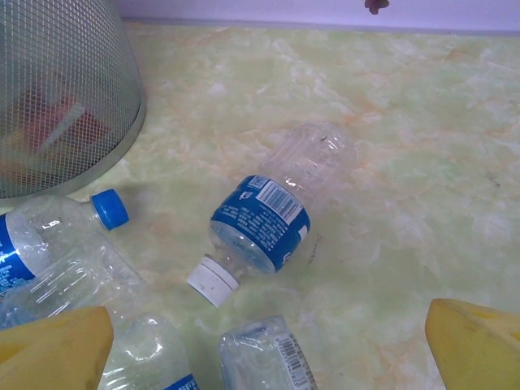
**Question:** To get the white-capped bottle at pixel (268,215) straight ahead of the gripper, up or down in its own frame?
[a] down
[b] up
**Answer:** [a]

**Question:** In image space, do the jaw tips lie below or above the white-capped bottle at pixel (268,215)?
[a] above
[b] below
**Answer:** [b]

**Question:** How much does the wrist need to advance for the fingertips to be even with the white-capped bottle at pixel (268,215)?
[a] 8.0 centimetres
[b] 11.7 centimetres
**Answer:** [b]

